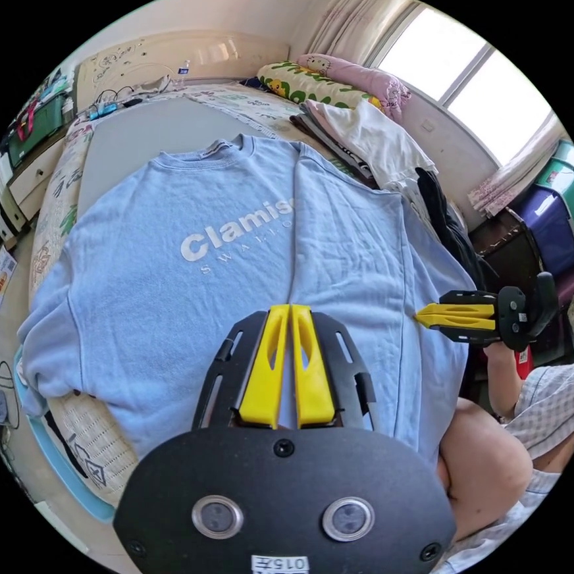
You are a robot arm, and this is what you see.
From where the picture was taken, point (x=249, y=210) is about 9.5 inches away.
Measured from the camera, point (x=213, y=241) is 8.0 inches away.
A string stretched from point (x=294, y=207) to point (x=213, y=241) would measure 5.3 inches.
Looking through the camera, point (x=244, y=239) is about 8.6 inches away.
